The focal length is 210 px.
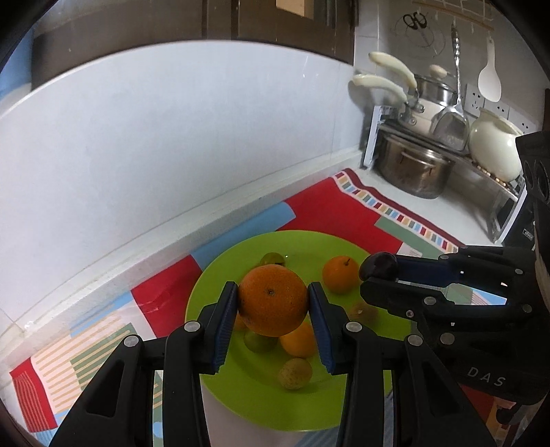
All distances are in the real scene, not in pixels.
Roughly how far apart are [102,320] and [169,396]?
210 millimetres

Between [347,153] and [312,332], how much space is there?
0.393m

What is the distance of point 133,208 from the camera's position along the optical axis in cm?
17.9

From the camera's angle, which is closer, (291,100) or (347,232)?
(291,100)

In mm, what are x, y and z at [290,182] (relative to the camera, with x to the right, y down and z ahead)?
(28, -79, 320)

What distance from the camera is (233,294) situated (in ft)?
0.337

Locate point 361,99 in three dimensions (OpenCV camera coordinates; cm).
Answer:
(19.4, -29.3, 36.4)

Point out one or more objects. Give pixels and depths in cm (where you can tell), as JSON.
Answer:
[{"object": "lime green plate", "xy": [240, 395], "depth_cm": 12.8}, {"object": "cream kettle", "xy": [495, 144]}, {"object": "patterned red mat", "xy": [343, 209], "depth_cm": 33.4}]

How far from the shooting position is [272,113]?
0.796 ft

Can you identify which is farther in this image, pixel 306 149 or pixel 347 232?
pixel 306 149

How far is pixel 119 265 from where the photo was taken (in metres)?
0.184

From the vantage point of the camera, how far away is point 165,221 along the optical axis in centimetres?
21.5

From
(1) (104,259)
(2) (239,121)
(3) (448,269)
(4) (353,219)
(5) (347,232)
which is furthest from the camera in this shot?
(4) (353,219)

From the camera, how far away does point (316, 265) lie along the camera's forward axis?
0.239 meters

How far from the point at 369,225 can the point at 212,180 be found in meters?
0.243

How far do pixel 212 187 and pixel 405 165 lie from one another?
0.391 meters

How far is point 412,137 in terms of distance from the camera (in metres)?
0.339

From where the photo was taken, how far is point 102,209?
153 millimetres
